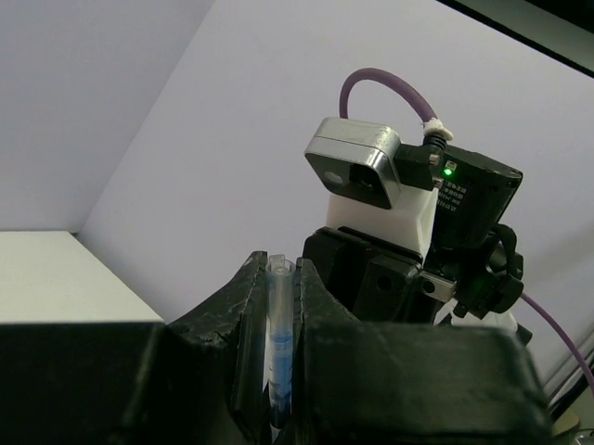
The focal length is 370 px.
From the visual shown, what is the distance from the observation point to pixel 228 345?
6.6cm

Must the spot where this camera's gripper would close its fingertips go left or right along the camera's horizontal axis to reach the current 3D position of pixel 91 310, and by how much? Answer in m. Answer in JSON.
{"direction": "left", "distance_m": 0.340}

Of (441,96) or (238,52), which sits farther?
(238,52)

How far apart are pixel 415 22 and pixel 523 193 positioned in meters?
0.372

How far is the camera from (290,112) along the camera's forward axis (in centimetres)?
76.6

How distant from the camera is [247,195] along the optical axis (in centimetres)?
80.2

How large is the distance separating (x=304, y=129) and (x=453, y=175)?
57.0 centimetres

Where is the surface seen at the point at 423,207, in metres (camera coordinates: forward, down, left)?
(0.181, -0.009, -0.063)

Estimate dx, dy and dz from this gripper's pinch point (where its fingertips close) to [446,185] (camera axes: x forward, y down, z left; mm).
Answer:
(73, -41, -98)

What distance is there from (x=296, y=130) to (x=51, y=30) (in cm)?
45.1

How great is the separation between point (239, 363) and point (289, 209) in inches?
27.60

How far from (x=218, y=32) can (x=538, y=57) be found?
634 mm

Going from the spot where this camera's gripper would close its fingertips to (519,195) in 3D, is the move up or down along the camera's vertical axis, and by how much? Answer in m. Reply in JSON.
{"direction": "up", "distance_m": 0.070}

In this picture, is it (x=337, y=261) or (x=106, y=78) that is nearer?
(x=337, y=261)

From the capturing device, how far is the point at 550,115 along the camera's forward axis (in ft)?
2.015

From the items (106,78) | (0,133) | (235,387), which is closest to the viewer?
(235,387)

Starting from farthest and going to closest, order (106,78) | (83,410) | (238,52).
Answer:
(238,52), (106,78), (83,410)

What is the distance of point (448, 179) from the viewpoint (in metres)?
0.221

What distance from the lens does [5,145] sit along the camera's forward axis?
25.45 inches

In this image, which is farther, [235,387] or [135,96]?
[135,96]

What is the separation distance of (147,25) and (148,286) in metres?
0.544

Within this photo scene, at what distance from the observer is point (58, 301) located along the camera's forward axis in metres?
0.581

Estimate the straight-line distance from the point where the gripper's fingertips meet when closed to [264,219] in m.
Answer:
0.647

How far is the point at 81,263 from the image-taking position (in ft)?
2.271

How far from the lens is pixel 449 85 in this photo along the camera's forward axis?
0.660 meters

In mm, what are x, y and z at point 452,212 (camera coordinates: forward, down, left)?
(225, -8, -96)

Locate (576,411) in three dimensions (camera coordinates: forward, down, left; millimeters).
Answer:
(615, 315, -476)
